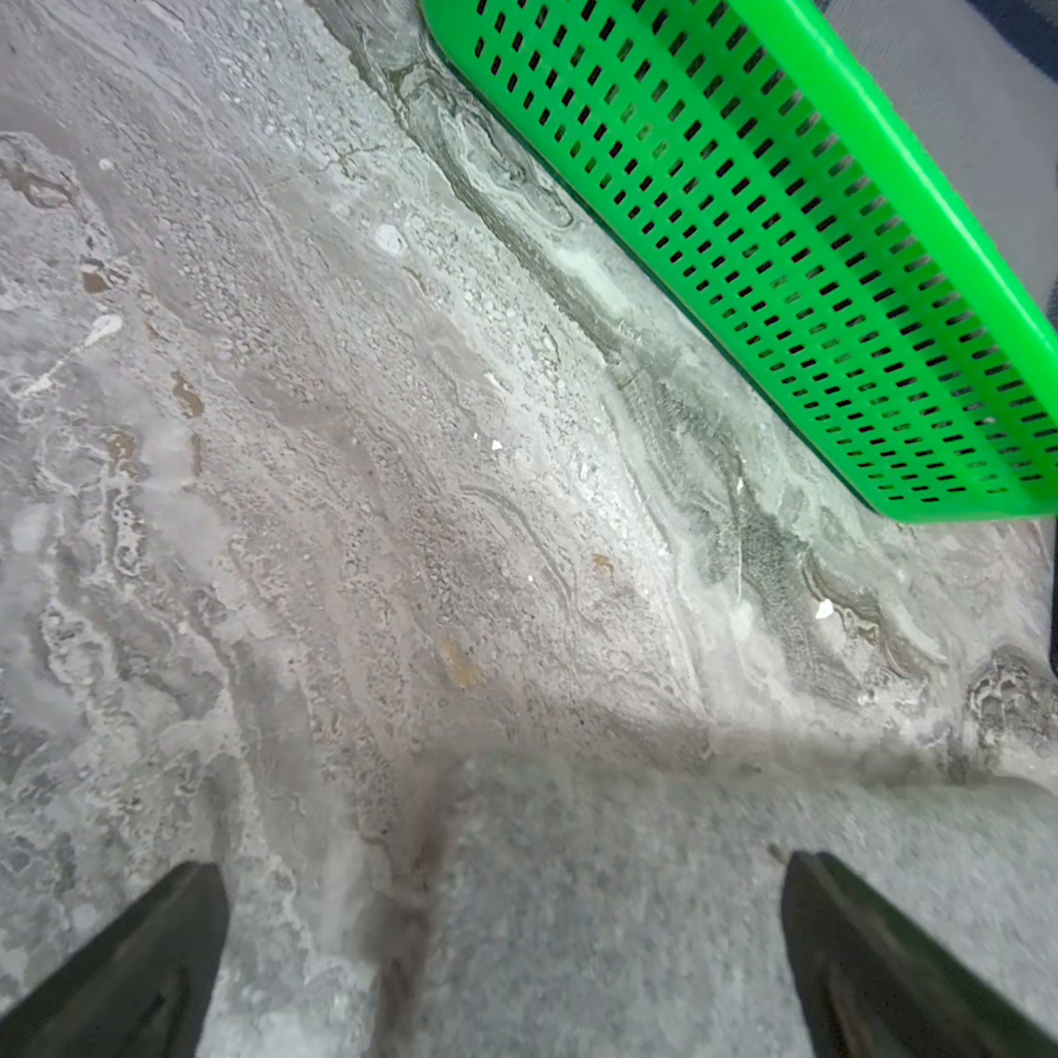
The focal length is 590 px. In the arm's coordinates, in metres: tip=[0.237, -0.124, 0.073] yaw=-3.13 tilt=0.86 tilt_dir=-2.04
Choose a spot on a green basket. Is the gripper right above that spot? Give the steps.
Green basket: at (779, 200)
Spot straight below the gripper: (385, 818)
Error right in the image ≈ 0.095 m
Error up in the image ≈ 0.164 m
Image right, in the arm's axes = (cos(yaw), sin(yaw)) = (cos(-3.13), sin(-3.13)) = (-1.000, -0.012)
Image up, in the arm's axes = (-sin(yaw), cos(yaw)) = (0.012, -1.000)
Move = error right × image right + error up × image up = 0.095 × (-1.000, -0.012) + 0.164 × (0.012, -1.000) = (-0.093, -0.165) m
Goal = tip + move = (0.237, -0.124) + (-0.093, -0.165) = (0.144, -0.289) m
Distance to move = √((-0.093)² + (-0.165)²) = 0.189 m
Lined up (within 0.02 m)? 0.189 ≥ 0.02, so no
